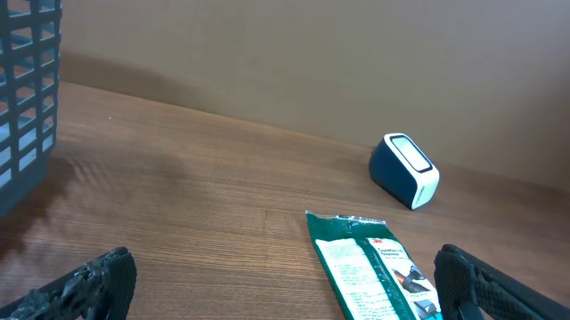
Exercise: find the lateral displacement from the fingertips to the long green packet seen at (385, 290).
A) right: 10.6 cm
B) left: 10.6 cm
A
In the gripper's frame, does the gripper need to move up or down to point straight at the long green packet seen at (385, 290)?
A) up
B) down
B
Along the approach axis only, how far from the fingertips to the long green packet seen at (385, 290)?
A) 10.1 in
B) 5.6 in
B
